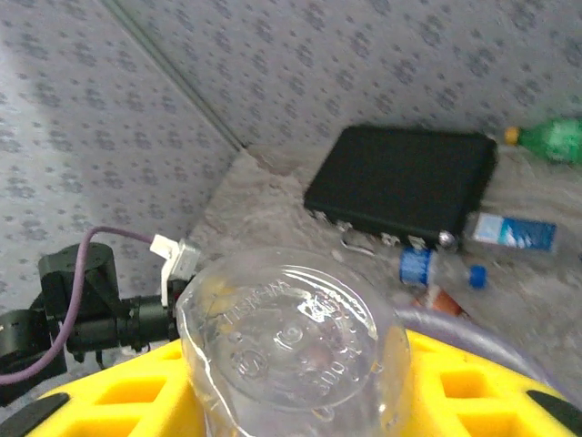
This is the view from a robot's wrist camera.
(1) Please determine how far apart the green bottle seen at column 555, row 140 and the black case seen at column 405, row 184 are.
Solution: 21.8 cm
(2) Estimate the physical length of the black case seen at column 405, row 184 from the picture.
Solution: 29.2 cm
